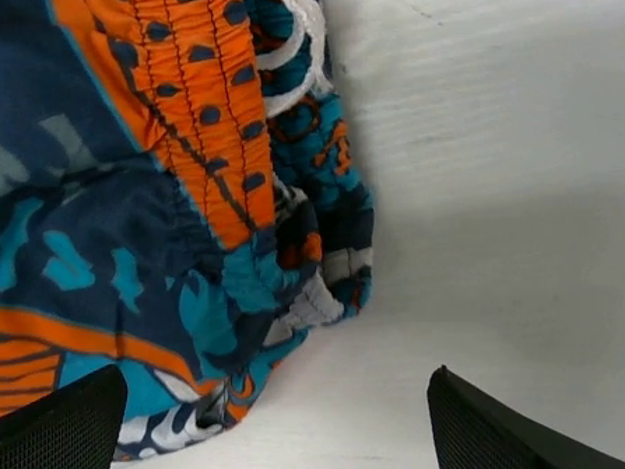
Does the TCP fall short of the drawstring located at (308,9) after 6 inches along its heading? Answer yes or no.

No

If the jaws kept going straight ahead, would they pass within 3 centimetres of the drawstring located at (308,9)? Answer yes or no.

No

